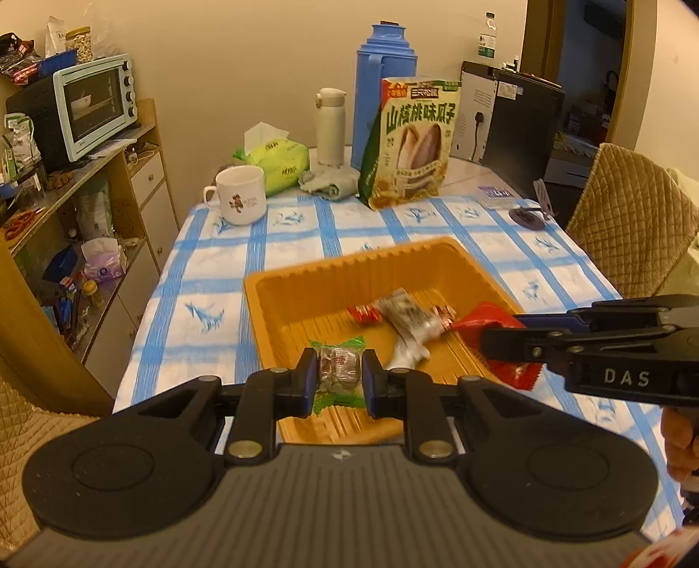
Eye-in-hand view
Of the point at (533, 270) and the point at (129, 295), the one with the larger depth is the point at (129, 295).
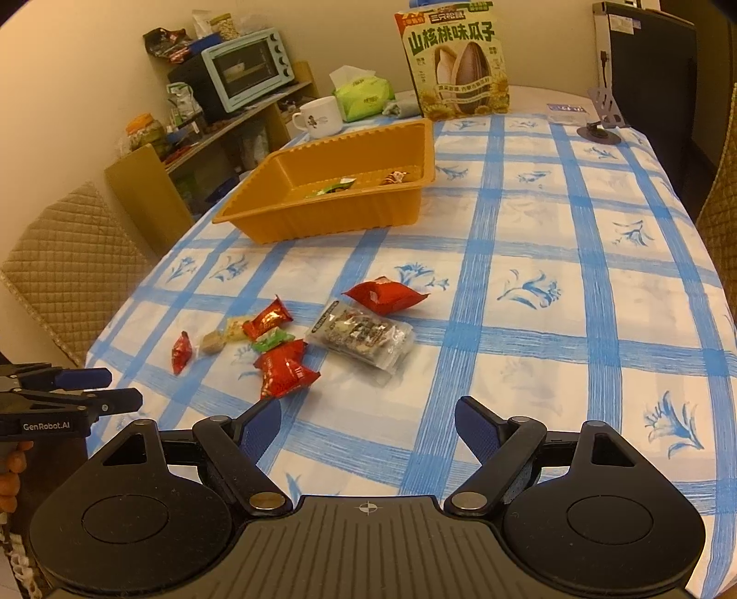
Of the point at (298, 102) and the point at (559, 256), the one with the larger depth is the point at (298, 102).
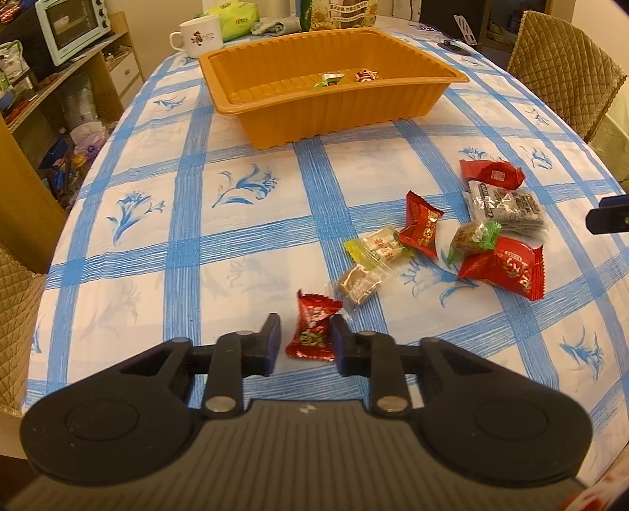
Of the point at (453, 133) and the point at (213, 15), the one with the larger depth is the point at (213, 15).
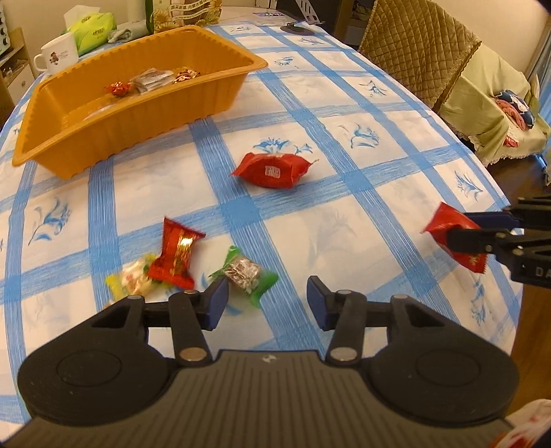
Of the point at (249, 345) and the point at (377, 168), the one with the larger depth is the point at (377, 168).
